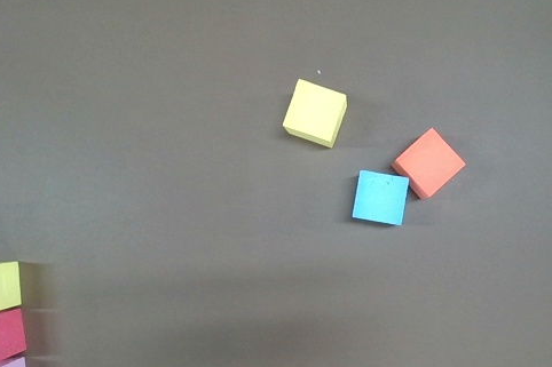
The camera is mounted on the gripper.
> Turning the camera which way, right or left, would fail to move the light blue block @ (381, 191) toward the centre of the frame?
left
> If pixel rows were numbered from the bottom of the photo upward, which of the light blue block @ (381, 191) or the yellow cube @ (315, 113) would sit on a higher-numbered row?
the yellow cube
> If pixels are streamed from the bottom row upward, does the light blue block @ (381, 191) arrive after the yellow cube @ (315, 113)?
no
